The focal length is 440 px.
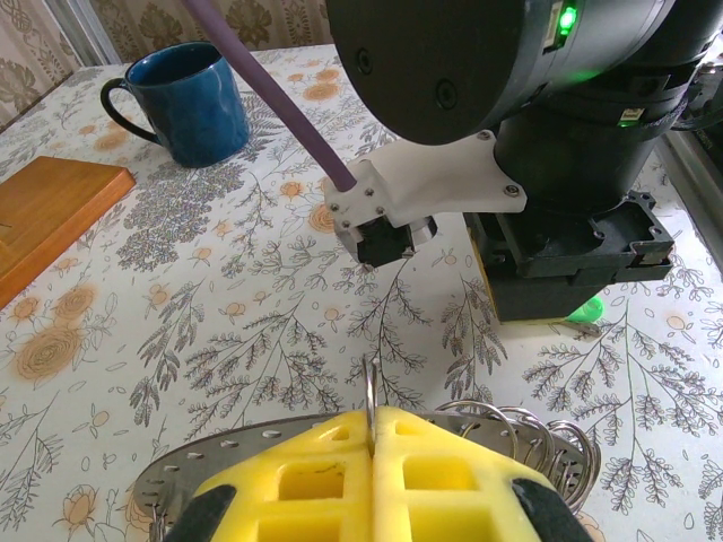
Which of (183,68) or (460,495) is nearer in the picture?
(460,495)

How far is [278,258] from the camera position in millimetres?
326

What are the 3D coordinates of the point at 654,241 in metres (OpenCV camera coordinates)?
(0.106, -0.011, 0.160)

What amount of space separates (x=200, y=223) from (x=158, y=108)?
107 millimetres

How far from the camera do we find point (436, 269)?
298 mm

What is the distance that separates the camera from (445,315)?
0.273 meters

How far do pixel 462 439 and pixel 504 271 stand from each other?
130 mm

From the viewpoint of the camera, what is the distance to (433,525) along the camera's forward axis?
0.060 m

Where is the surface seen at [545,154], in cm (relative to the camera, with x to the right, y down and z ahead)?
(6.5, -4.2, 15.7)

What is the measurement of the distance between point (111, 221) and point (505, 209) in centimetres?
35.1

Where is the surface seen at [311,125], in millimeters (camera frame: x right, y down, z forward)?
(-17, -47, 141)

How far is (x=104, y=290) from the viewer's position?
32.7cm

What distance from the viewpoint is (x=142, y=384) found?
268mm

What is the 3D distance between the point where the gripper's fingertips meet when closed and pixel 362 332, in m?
0.178

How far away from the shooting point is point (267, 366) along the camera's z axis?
26.5 cm

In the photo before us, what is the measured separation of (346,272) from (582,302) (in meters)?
0.152

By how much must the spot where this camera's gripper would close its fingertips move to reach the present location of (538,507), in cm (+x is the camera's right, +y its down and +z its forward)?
(2.1, -0.3, -3.7)

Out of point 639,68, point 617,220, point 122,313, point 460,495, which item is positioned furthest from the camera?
point 122,313

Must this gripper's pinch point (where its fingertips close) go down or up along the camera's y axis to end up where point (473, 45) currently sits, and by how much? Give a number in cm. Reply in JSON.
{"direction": "up", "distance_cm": 7.6}

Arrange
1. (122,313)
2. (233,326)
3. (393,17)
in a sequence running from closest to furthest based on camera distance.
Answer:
1. (393,17)
2. (233,326)
3. (122,313)

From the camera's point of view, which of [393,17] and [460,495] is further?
[393,17]

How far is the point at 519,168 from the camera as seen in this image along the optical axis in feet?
0.551

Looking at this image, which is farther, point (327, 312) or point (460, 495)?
point (327, 312)

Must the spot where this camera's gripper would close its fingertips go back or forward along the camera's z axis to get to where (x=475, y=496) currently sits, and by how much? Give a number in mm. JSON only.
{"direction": "back", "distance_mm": 33}

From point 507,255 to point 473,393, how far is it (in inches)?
3.37

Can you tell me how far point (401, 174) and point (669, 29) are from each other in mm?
93

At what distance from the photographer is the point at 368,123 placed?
436mm
